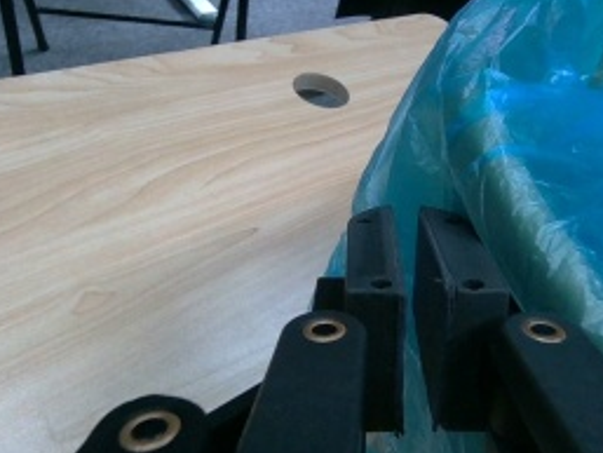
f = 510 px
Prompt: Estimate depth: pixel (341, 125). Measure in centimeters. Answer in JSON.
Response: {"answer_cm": 41.7}

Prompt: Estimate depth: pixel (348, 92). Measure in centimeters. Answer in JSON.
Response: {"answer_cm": 45.2}

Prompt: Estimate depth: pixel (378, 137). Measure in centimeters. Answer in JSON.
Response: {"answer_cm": 41.7}

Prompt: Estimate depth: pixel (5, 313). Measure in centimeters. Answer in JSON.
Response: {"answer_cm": 26.0}

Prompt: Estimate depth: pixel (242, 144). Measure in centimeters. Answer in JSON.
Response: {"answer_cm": 37.6}

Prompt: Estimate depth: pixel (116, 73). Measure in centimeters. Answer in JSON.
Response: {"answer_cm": 39.9}

